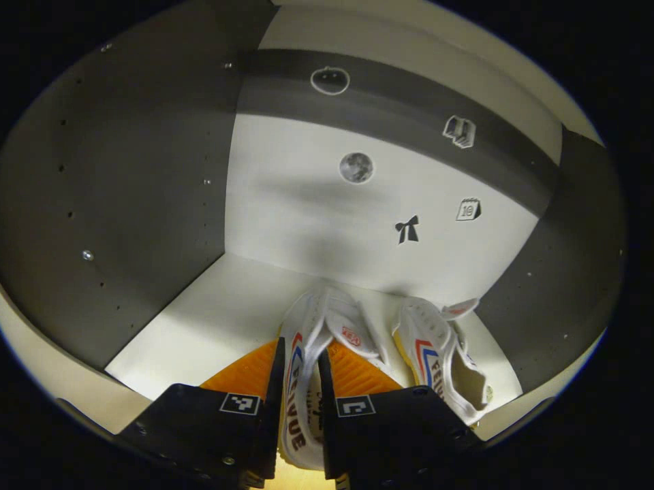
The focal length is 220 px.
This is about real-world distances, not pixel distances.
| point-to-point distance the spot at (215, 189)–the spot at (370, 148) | 195 mm. |
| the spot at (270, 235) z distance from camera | 304 mm. |
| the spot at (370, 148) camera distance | 228 mm. |
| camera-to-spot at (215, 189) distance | 234 mm. |
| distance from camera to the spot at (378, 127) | 213 mm. |
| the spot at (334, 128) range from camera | 216 mm. |
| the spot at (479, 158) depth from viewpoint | 220 mm. |
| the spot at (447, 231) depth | 286 mm. |
